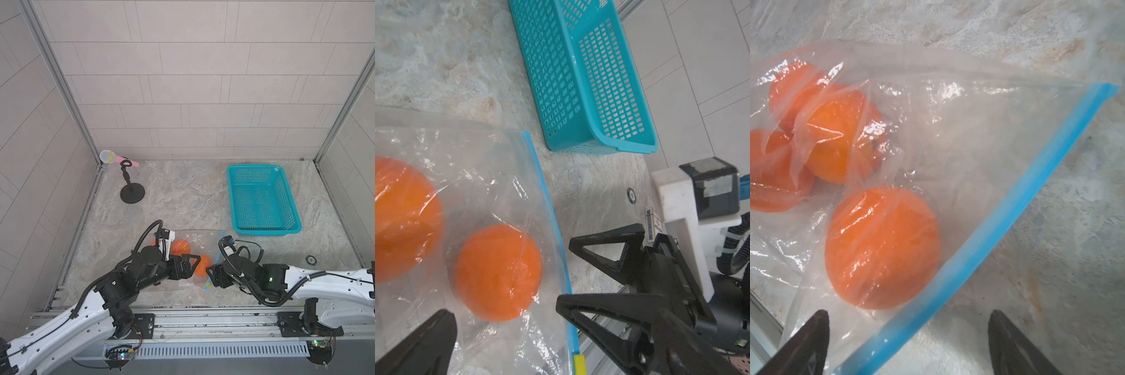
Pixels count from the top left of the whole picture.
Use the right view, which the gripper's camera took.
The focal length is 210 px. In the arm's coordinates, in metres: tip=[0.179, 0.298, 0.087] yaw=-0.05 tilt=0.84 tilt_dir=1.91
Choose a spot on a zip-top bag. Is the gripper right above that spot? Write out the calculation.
Zip-top bag: pixel (940, 129)
Going straight down, the gripper lands at: (948, 297)
Error right in the picture ≈ 0.000 m
Error up in the picture ≈ 0.138 m
Picture right, in the arm's axes = (cos(yaw), sin(yaw)) = (cos(-0.05), sin(-0.05)) = (0.999, -0.050)
Picture up, in the arm's axes = (-sin(yaw), cos(yaw)) = (0.050, 0.999)
Move = error right × picture right + error up × picture up = 0.000 × (0.999, -0.050) + 0.138 × (0.050, 0.999) = (0.007, 0.138) m
Goal = tip + move = (0.179, 0.298) + (0.007, 0.138) = (0.186, 0.436) m
Distance to move = √(0.007² + 0.138²) = 0.138 m
Lined up (within 0.02 m)? 0.138 ≥ 0.02, so no
